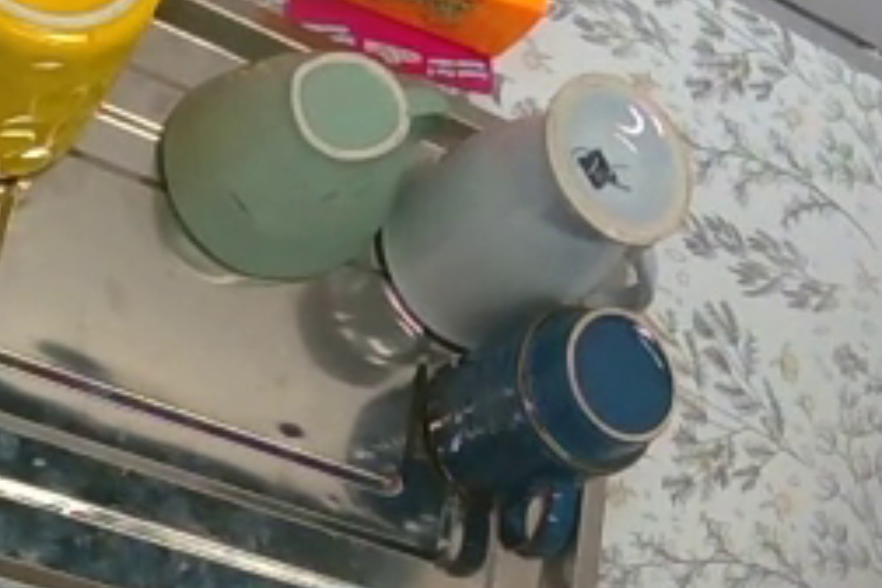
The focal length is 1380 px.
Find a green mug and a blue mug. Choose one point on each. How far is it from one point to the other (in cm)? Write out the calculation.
Green mug: at (285, 152), depth ≈ 47.8 cm
Blue mug: at (551, 407), depth ≈ 48.2 cm
Offset in the image plane ≈ 12.9 cm
Depth offset = 48.2 - 47.8 = 0.4 cm
Straight-line distance = sqrt(offset in the image plane^2 + depth offset^2) = sqrt(12.9^2 + 0.4^2) = 12.9 cm
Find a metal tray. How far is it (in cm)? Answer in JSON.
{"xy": [5, 400], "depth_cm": 47.2}
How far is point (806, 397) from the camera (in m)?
0.640
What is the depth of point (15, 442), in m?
0.470
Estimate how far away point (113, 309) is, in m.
0.498
